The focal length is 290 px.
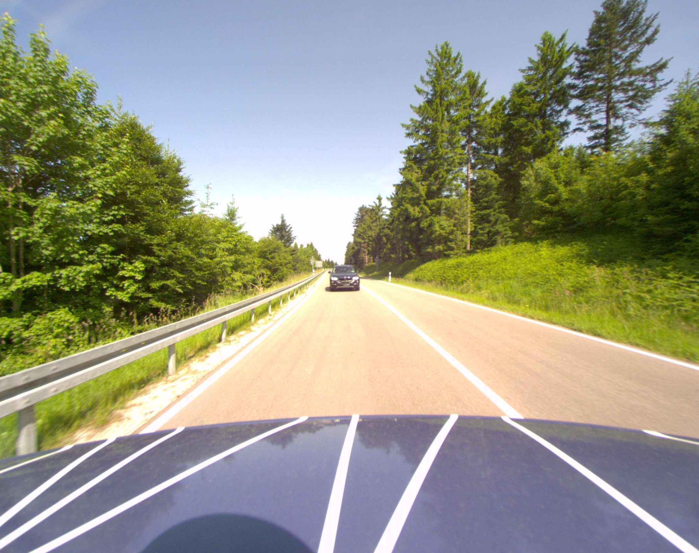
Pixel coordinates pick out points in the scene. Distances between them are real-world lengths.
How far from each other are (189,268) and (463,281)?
1618 centimetres

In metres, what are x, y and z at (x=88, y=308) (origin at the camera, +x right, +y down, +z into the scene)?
(-9.29, 1.14, 10.69)

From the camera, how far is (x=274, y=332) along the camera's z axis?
7.84 meters

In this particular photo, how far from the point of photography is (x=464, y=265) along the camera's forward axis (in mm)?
21930

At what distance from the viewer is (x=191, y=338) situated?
199 inches

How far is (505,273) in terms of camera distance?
16.2m

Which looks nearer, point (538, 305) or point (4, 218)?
point (4, 218)

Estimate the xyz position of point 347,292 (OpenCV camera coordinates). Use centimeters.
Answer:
(-10, 101, 1925)

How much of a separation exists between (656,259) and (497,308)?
20.1 feet

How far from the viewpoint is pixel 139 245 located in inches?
423

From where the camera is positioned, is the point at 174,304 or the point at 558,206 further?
the point at 558,206

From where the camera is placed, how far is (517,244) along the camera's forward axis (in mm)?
24882

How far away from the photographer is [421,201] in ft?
103

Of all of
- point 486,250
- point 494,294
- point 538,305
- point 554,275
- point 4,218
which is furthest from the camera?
point 486,250

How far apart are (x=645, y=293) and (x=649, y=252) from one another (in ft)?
16.3

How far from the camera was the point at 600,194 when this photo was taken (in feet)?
74.4

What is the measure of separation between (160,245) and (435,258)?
29.2 meters

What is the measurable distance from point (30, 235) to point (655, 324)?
1514 centimetres

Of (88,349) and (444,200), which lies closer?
(88,349)

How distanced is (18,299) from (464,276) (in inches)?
833

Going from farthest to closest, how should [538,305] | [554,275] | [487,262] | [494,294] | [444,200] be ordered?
1. [444,200]
2. [487,262]
3. [494,294]
4. [554,275]
5. [538,305]

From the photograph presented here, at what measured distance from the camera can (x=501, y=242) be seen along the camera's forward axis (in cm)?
2354

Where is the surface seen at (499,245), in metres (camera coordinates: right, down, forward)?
(12.17, -2.49, 23.20)
